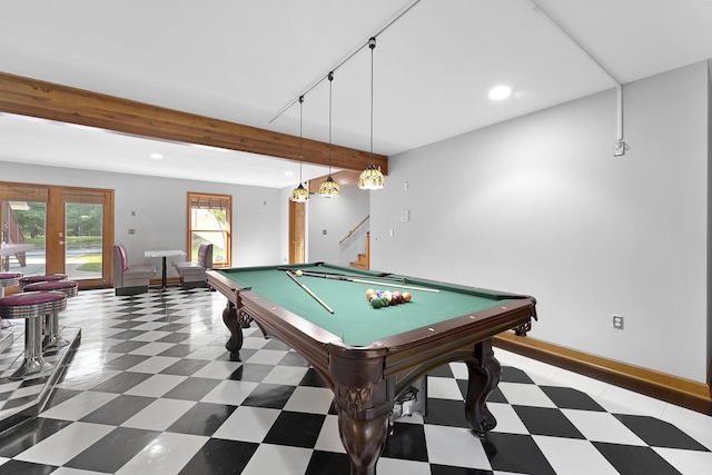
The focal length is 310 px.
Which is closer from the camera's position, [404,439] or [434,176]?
[404,439]

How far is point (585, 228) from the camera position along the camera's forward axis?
2783 millimetres

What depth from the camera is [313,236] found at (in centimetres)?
747

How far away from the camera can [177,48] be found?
2102 millimetres

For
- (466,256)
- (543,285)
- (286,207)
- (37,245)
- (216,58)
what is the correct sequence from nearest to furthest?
(216,58) < (543,285) < (466,256) < (37,245) < (286,207)

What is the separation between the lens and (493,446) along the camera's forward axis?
1.75m

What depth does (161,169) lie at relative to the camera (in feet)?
20.2

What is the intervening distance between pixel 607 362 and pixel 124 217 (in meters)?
8.35

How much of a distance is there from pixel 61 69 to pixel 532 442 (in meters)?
4.18

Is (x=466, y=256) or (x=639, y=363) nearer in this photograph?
(x=639, y=363)

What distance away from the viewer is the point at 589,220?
9.05 feet

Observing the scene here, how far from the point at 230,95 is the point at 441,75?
74.0 inches

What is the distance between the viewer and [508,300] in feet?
6.28

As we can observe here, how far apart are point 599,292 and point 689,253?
658 millimetres

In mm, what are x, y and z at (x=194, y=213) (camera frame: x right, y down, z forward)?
(-4012, -607, 7574)

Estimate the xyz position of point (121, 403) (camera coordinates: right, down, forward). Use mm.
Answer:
(-1639, 1160, 2139)

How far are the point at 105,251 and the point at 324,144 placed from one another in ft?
18.3

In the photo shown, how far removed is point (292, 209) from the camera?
831cm

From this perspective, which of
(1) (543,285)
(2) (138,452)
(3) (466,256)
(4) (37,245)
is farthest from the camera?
(4) (37,245)

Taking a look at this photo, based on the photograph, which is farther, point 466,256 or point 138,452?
point 466,256

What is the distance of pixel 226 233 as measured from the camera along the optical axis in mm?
7973

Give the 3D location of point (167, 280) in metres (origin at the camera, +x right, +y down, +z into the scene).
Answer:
(-4.32, 0.99, 7.00)

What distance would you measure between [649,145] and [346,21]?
2.53 m
